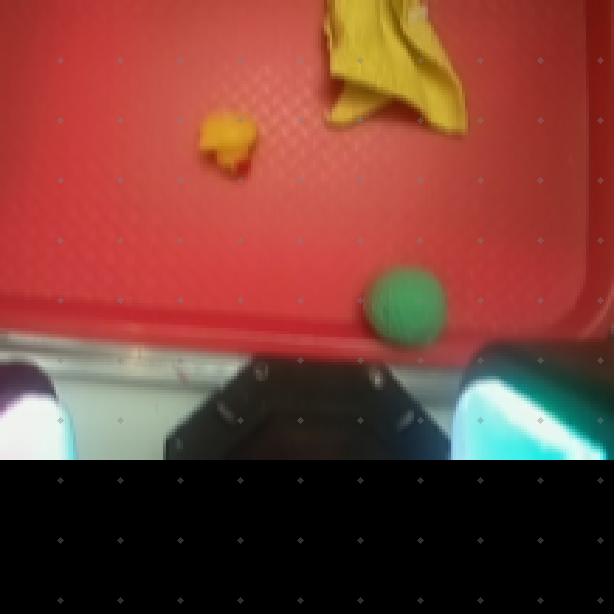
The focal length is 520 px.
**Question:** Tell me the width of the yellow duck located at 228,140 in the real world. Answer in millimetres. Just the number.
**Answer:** 29

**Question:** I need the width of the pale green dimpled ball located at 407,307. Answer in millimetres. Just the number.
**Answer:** 41

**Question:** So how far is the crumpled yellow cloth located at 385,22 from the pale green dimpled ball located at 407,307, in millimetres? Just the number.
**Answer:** 156

